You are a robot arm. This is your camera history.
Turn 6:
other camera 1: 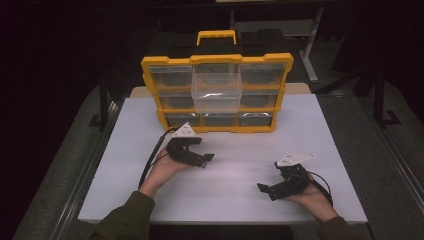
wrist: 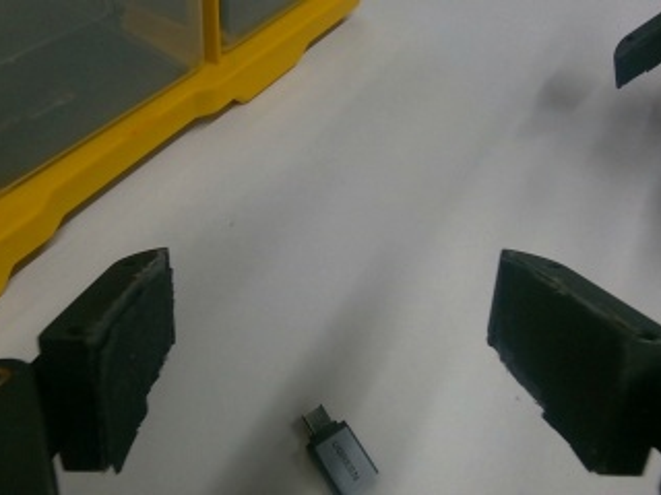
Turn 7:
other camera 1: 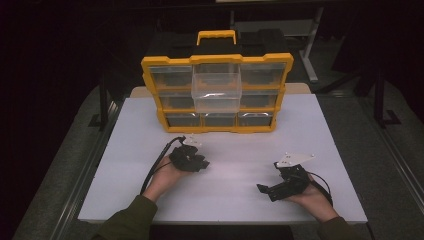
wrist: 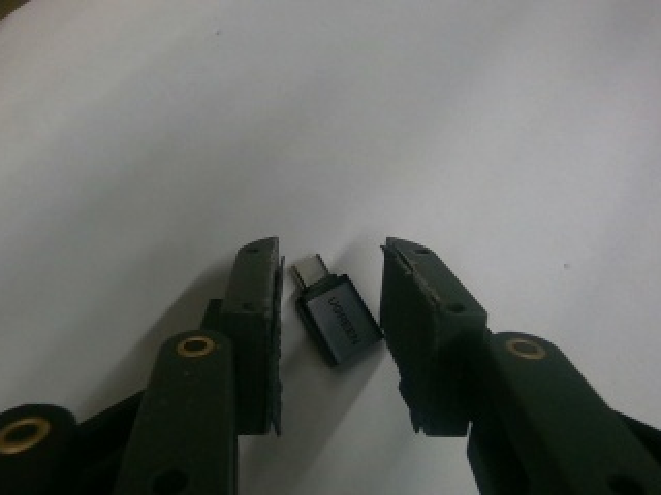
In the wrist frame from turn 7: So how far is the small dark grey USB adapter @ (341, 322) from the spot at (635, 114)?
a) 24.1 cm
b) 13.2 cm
b
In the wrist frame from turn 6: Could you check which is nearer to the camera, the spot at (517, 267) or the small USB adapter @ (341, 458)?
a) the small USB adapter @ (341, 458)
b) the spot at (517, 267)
b
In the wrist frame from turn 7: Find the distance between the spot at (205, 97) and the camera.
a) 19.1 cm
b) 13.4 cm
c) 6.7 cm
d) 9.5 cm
b
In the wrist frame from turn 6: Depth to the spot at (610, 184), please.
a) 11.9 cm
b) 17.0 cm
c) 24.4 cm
c
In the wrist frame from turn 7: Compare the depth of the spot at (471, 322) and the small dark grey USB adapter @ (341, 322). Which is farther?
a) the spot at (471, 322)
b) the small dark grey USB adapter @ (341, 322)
b
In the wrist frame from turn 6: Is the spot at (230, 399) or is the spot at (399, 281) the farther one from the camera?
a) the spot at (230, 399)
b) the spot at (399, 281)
b
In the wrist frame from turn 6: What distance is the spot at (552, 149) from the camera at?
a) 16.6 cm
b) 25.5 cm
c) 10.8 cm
b
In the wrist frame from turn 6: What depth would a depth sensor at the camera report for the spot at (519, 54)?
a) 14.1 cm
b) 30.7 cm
b
